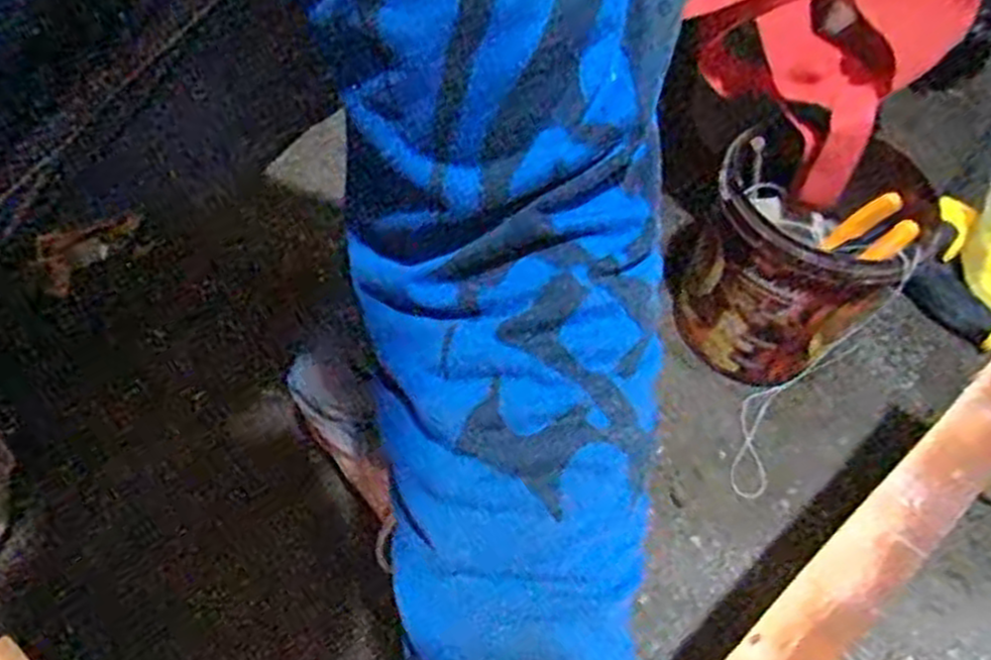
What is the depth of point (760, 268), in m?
0.595
